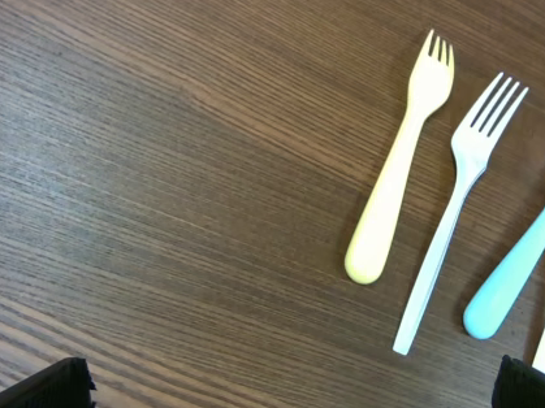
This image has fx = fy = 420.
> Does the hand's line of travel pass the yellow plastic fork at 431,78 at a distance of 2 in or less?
nope
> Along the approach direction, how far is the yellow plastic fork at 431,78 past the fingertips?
Approx. 189 mm.
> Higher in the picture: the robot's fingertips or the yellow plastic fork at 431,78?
The yellow plastic fork at 431,78.
